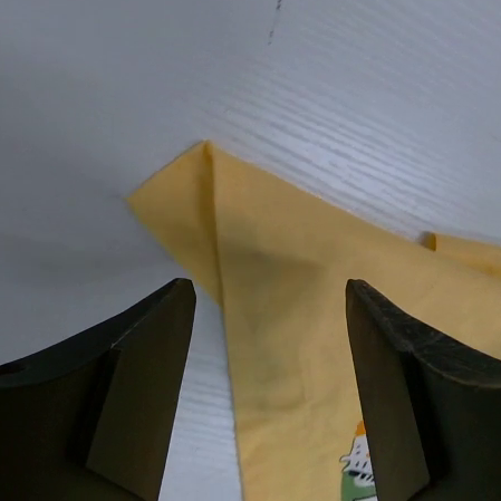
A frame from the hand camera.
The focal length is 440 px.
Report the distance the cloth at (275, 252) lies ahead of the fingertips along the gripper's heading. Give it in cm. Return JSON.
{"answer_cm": 1.9}
